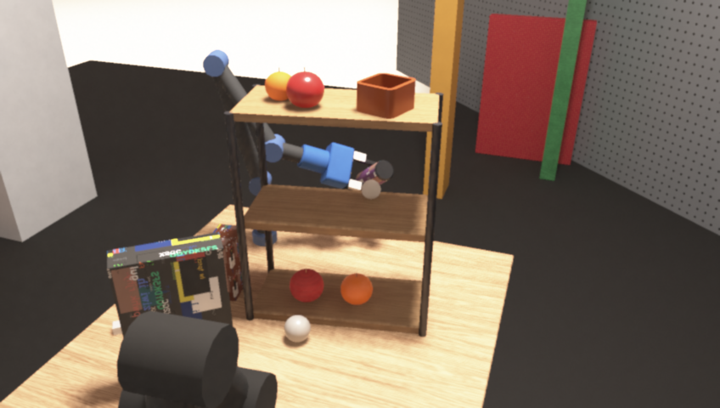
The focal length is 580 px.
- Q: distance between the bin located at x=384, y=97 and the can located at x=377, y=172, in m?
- 0.42 m
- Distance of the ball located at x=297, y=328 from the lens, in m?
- 1.23 m
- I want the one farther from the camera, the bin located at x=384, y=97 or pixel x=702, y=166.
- pixel x=702, y=166
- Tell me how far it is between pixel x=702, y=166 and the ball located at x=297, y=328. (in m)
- 3.04 m
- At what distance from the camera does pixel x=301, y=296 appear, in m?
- 1.32 m
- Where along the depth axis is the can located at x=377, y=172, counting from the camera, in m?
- 1.46 m
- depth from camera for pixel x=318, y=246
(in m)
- 1.60 m
